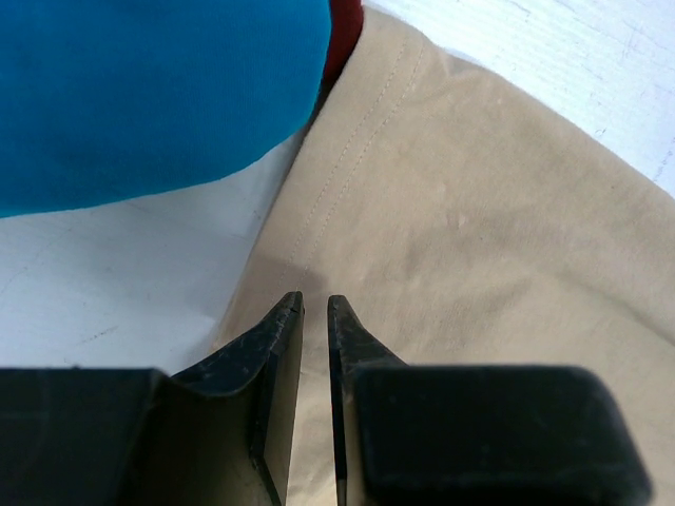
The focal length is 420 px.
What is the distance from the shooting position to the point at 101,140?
0.092m

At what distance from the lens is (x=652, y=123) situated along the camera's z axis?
17.1cm

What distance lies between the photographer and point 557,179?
0.167m

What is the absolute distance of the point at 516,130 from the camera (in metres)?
0.160

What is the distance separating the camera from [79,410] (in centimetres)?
3.3

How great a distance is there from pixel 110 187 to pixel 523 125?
0.146 meters

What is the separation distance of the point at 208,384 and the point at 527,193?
0.486ft

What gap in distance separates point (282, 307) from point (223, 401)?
79 mm

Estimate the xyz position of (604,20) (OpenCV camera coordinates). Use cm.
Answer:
(10.5, -9.0, 15.6)

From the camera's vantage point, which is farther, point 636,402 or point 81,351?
point 636,402

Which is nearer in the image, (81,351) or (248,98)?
(248,98)

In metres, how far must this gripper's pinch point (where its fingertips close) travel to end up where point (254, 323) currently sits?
0.033

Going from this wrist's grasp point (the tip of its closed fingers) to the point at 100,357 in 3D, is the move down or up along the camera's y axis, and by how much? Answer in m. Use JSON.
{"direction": "down", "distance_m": 0.024}

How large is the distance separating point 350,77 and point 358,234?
0.058 m

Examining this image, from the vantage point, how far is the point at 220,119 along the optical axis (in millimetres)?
100

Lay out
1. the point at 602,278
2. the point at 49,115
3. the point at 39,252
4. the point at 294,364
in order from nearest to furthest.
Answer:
the point at 49,115 → the point at 294,364 → the point at 39,252 → the point at 602,278

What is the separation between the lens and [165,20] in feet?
0.270

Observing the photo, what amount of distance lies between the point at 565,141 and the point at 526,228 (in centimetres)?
3.7

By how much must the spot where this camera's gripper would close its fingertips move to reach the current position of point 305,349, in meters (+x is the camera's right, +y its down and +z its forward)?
(-0.005, 0.022, 0.025)

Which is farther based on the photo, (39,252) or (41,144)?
(39,252)

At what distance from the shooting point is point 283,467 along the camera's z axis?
0.332 ft

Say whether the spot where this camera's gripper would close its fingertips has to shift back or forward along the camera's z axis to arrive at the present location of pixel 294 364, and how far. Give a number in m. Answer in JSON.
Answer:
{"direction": "back", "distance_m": 0.022}

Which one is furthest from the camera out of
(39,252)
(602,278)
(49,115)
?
(602,278)

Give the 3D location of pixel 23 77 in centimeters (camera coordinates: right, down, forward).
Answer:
(-6.0, -3.5, 8.0)

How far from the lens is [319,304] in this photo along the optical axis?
170mm

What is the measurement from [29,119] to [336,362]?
0.081 metres

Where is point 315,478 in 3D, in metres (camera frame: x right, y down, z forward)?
(-0.006, 0.102, 0.190)
